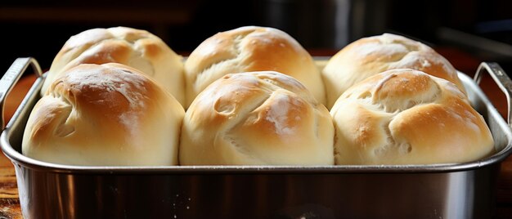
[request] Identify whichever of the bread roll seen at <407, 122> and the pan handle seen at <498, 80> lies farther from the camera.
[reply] the pan handle
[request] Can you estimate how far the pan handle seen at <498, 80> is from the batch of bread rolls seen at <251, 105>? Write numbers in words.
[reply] nineteen centimetres
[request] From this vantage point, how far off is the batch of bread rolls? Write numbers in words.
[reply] fifty-eight centimetres
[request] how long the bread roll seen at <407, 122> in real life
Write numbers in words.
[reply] nine centimetres
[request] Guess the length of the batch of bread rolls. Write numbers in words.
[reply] twenty-seven centimetres
